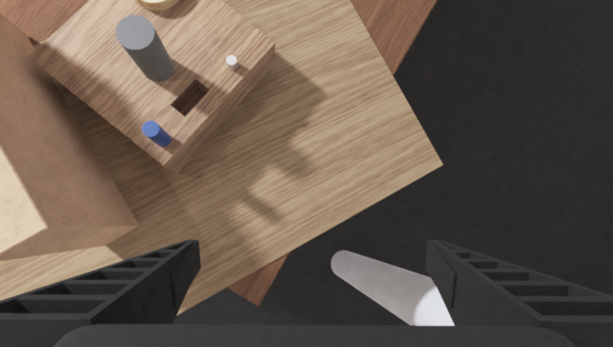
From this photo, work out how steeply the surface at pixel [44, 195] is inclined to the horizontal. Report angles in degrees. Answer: around 90 degrees
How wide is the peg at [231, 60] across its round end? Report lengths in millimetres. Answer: around 10 mm
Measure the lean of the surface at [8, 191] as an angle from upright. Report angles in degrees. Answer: around 90 degrees
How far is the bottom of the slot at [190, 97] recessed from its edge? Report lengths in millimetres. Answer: around 28 mm
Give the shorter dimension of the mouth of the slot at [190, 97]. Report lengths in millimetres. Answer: around 18 mm
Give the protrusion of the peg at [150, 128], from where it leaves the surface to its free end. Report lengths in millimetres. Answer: around 39 mm
